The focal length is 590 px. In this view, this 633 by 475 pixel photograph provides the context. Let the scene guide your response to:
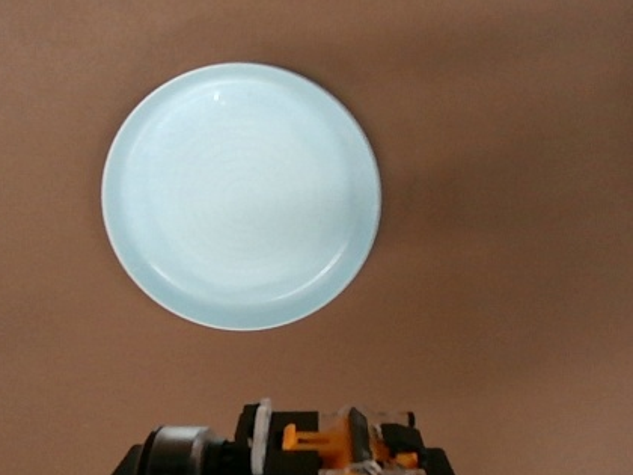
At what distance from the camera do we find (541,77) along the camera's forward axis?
40.7 centimetres

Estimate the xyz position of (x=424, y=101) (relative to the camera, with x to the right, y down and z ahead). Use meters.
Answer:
(0.074, -0.093, 0.406)

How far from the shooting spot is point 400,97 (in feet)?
1.324

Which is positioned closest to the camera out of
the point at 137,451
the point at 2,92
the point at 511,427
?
the point at 137,451

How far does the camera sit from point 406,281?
448 millimetres

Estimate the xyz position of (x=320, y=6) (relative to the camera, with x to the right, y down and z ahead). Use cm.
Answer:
(0.3, -14.7, 38.1)

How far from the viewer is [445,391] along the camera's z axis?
48.3 centimetres

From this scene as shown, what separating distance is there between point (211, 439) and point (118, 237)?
28.7 centimetres

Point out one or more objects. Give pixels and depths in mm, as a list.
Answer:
- blue plate [241, 196]: 411 mm

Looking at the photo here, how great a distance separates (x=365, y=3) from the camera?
0.382 metres

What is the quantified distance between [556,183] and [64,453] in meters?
0.443

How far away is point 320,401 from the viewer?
0.475 metres

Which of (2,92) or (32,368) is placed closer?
(2,92)

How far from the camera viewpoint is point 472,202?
432mm

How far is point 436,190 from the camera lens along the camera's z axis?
16.80 inches

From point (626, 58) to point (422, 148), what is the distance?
0.505 ft

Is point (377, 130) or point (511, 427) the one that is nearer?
point (377, 130)

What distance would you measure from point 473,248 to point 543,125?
0.100 m
